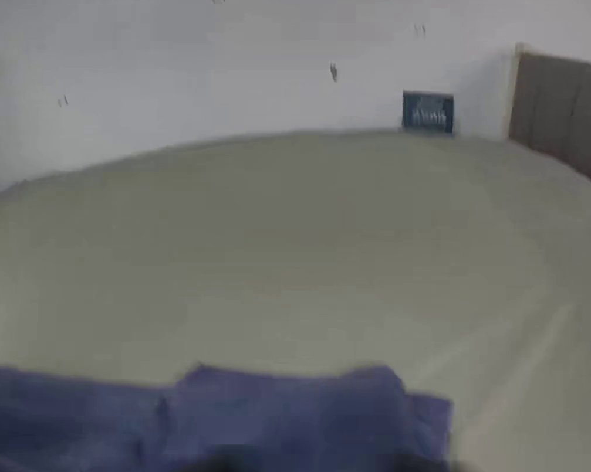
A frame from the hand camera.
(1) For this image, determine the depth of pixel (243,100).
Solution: 1037 mm.
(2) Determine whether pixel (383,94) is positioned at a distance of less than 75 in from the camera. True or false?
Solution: True.
